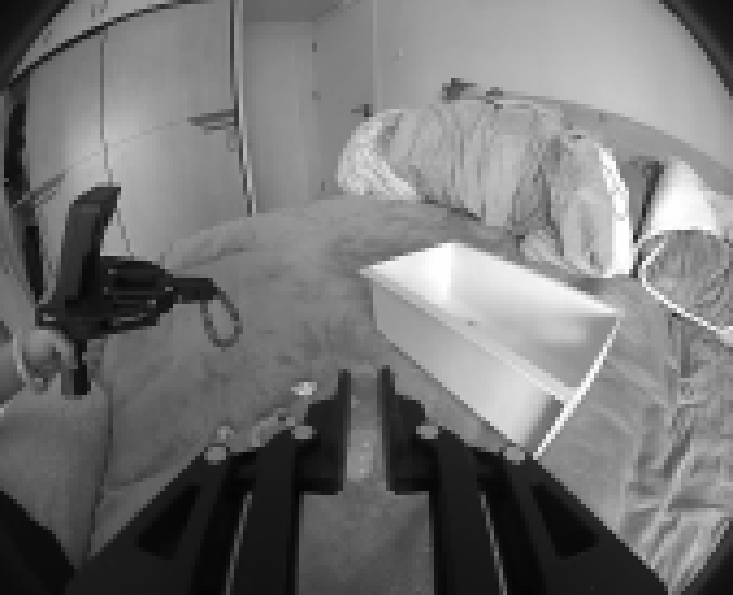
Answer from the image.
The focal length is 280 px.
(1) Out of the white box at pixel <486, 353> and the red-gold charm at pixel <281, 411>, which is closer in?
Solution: white box
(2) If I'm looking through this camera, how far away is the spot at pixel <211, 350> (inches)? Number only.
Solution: 14.7
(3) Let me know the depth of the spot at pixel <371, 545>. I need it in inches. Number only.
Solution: 6.5
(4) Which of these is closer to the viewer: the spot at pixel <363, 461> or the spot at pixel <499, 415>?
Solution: spot at pixel <363, 461>
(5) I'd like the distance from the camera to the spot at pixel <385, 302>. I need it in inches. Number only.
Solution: 13.9
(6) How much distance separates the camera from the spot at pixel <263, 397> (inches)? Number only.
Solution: 12.2
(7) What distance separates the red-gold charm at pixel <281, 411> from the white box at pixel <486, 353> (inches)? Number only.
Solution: 8.8
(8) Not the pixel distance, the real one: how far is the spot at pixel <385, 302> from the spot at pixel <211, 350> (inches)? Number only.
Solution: 10.5
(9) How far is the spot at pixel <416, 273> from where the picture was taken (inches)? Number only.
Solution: 16.6
